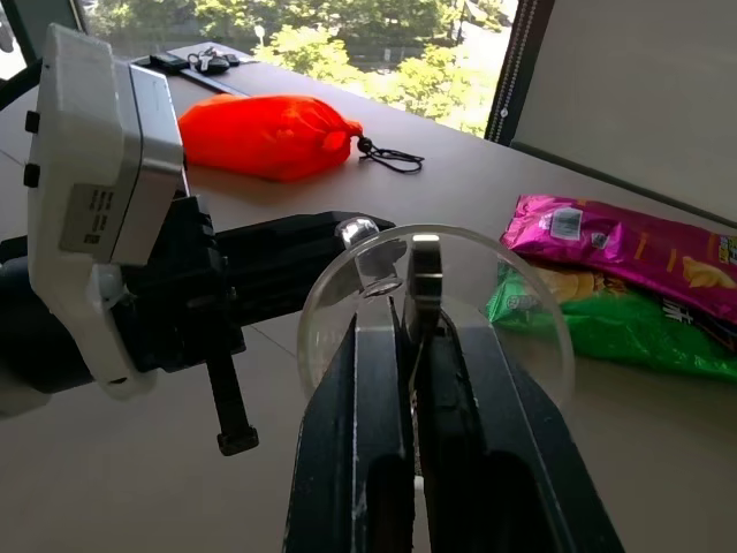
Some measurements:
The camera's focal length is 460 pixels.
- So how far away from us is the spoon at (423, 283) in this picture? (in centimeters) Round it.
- 7 centimeters
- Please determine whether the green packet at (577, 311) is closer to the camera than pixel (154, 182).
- no
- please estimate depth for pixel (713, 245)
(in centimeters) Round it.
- 35 centimeters
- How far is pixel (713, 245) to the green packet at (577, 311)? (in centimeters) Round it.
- 14 centimeters
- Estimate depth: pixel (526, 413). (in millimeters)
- 63 millimeters
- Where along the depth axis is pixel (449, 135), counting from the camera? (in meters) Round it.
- 0.57 meters
